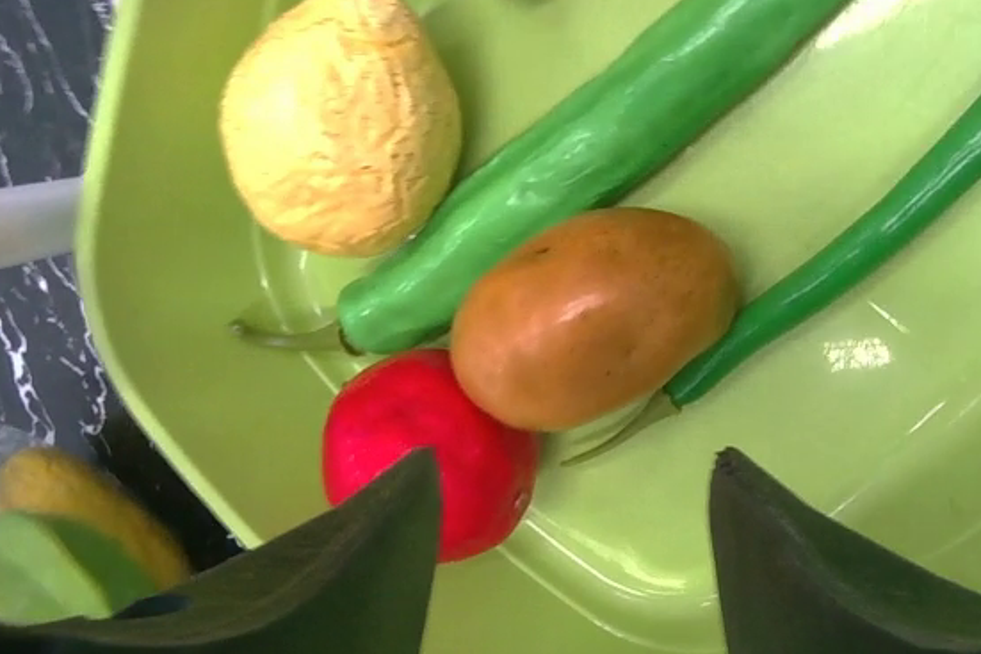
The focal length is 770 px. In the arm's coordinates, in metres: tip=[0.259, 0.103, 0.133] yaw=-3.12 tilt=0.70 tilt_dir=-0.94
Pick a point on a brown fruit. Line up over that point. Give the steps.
Brown fruit: pixel (606, 302)
Where the gripper would land: (693, 354)
Error right in the image: about -0.019 m
Error up in the image: about 0.016 m
Image right, in the arm's axes = (cos(yaw), sin(yaw)) = (cos(-3.12), sin(-3.12)) = (-1.000, -0.022)
Image up, in the arm's axes = (-sin(yaw), cos(yaw)) = (0.022, -1.000)
Move = error right * image right + error up * image up = -0.019 * (-1.000, -0.022) + 0.016 * (0.022, -1.000) = (0.019, -0.016) m
New position = tip + move = (0.259, 0.103) + (0.019, -0.016) = (0.278, 0.087) m
Distance to move = sqrt(0.019^2 + (-0.016)^2) = 0.025 m
Lined up already (within 0.02 m)? 0.025 >= 0.02, so no
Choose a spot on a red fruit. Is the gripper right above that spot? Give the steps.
Red fruit: pixel (401, 408)
Where the gripper would land: (693, 354)
Error right in the image: about -0.090 m
Error up in the image: about -0.026 m
Image right, in the arm's axes = (cos(yaw), sin(yaw)) = (cos(-3.12), sin(-3.12)) = (-1.000, -0.022)
Image up, in the arm's axes = (-sin(yaw), cos(yaw)) = (0.022, -1.000)
Move = error right * image right + error up * image up = -0.090 * (-1.000, -0.022) + (-0.026) * (0.022, -1.000) = (0.089, 0.028) m
New position = tip + move = (0.259, 0.103) + (0.089, 0.028) = (0.348, 0.131) m
Distance to move = sqrt(0.089^2 + 0.028^2) = 0.093 m
Lined up (within 0.02 m)? 0.093 >= 0.02, so no
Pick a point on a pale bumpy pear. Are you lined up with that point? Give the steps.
Pale bumpy pear: pixel (339, 104)
Where the gripper would land: (693, 354)
Error right in the image: about -0.100 m
Error up in the image: about 0.066 m
Image right, in the arm's axes = (cos(yaw), sin(yaw)) = (cos(-3.12), sin(-3.12)) = (-1.000, -0.022)
Image up, in the arm's axes = (-sin(yaw), cos(yaw)) = (0.022, -1.000)
Move = error right * image right + error up * image up = -0.100 * (-1.000, -0.022) + 0.066 * (0.022, -1.000) = (0.101, -0.064) m
New position = tip + move = (0.259, 0.103) + (0.101, -0.064) = (0.360, 0.039) m
Distance to move = sqrt(0.101^2 + (-0.064)^2) = 0.120 m
Lined up (within 0.02 m)? 0.120 >= 0.02, so no
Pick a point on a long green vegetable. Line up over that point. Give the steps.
Long green vegetable: pixel (721, 41)
Where the gripper would land: (693, 354)
Error right in the image: about -0.002 m
Error up in the image: about 0.082 m
Image right, in the arm's axes = (cos(yaw), sin(yaw)) = (cos(-3.12), sin(-3.12)) = (-1.000, -0.022)
Image up, in the arm's axes = (-sin(yaw), cos(yaw)) = (0.022, -1.000)
Move = error right * image right + error up * image up = -0.002 * (-1.000, -0.022) + 0.082 * (0.022, -1.000) = (0.004, -0.082) m
New position = tip + move = (0.259, 0.103) + (0.004, -0.082) = (0.263, 0.021) m
Distance to move = sqrt(0.004^2 + (-0.082)^2) = 0.082 m
Lined up already (within 0.02 m)? 0.082 >= 0.02, so no
